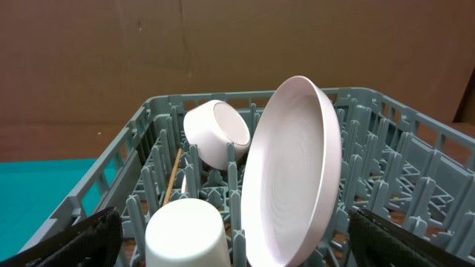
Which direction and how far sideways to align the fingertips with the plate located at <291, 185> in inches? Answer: 2.3 in to the right.
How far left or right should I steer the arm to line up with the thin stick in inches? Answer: 4.2 in to the left.
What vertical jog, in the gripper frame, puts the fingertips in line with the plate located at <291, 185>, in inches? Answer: 3.3 in down.
